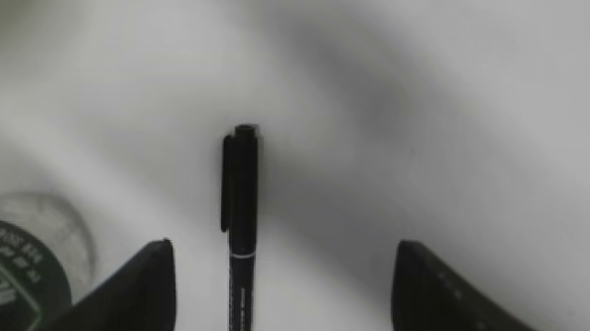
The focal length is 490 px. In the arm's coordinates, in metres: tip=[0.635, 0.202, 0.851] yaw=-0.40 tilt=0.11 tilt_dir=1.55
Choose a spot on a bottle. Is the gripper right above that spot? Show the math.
Bottle: pixel (10, 268)
Where the gripper would land: (288, 185)
Error right in the image ≈ -0.084 m
Error up in the image ≈ -0.011 m
Image right, in the arm's axes = (cos(yaw), sin(yaw)) = (cos(-0.40), sin(-0.40)) = (0.921, -0.389)
Image up, in the arm's axes = (-sin(yaw), cos(yaw)) = (0.389, 0.921)
Move = error right * image right + error up * image up = -0.084 * (0.921, -0.389) + (-0.011) * (0.389, 0.921) = (-0.082, 0.023) m
Goal = tip + move = (0.635, 0.202) + (-0.082, 0.023) = (0.553, 0.225) m
Length of the move = sqrt((-0.082)^2 + 0.023^2) = 0.085 m
Lined up (within 0.02 m)? 0.085 >= 0.02, so no
